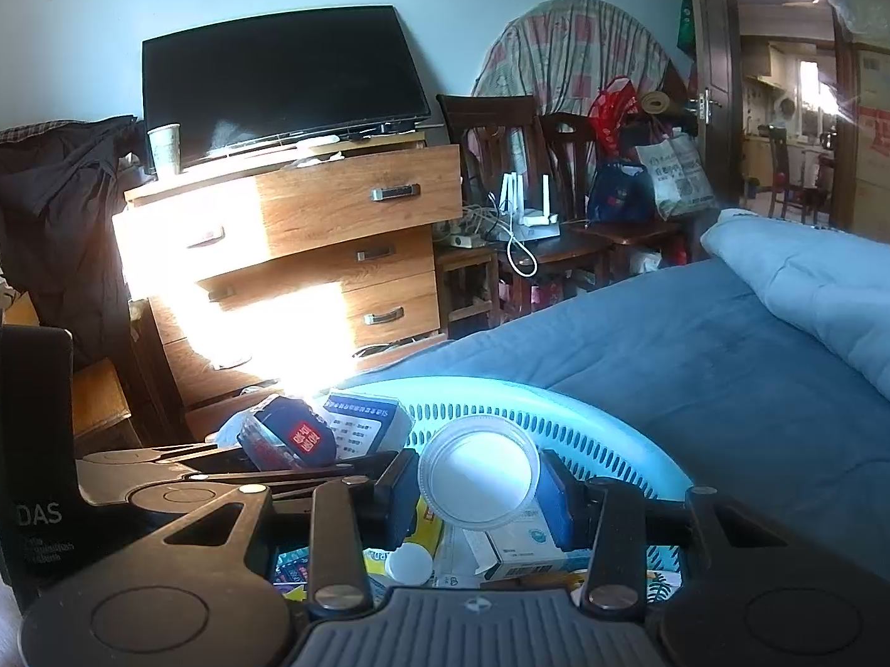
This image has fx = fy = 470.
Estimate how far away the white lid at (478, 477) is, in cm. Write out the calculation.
True size ≈ 3.4 cm
Edge pixels: (478, 415), (478, 530)
Size in pixels = 530 − 415 = 115 px
Distance = focal length × true size / size in pixels = 470 × 3.4 / 115 = 13.9 cm
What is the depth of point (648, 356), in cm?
69.3
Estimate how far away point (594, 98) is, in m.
1.874
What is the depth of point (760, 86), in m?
2.135
